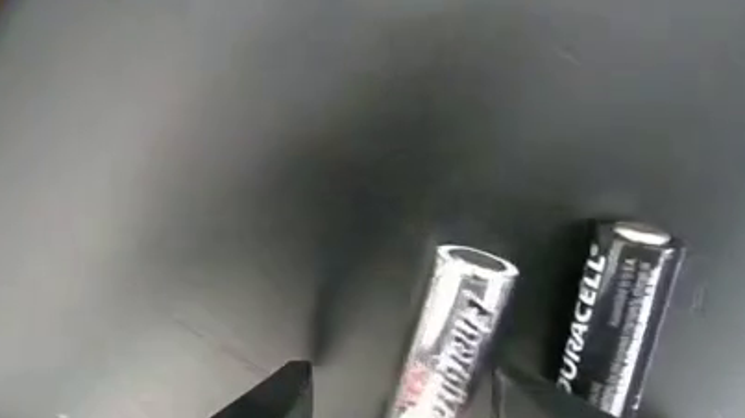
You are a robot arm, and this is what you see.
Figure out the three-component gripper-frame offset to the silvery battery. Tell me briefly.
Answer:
About 0.3 inches right, 0.2 inches up and 0.0 inches back.
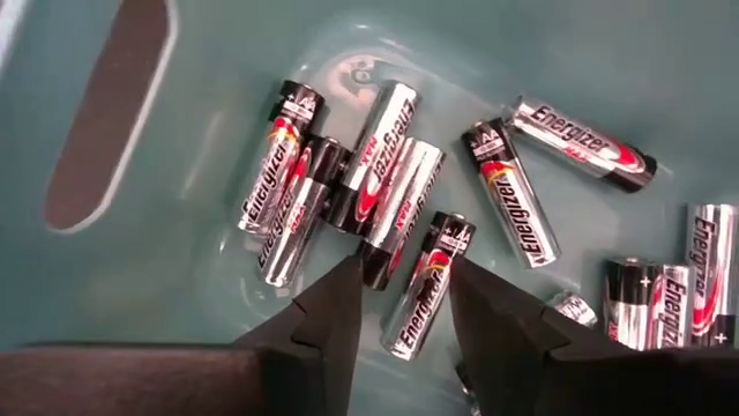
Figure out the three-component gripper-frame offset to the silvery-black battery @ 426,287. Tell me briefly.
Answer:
About 0.3 inches right, 0.3 inches down and 0.2 inches forward.
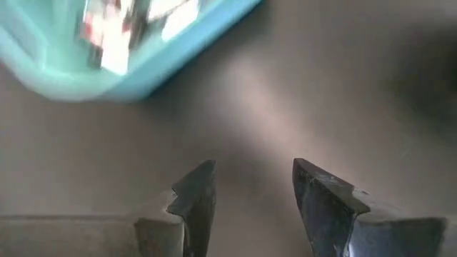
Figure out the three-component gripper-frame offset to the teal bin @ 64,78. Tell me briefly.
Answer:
About 4.7 inches left, 1.4 inches up and 2.3 inches forward.
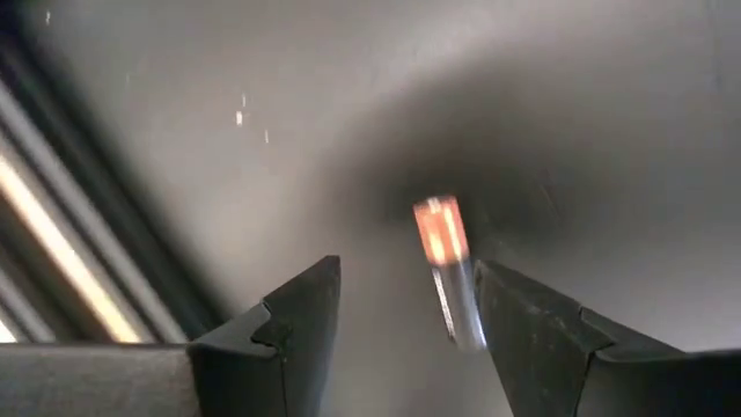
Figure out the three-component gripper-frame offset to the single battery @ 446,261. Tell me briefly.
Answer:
About 0.5 inches right, 0.1 inches up and 0.3 inches forward.
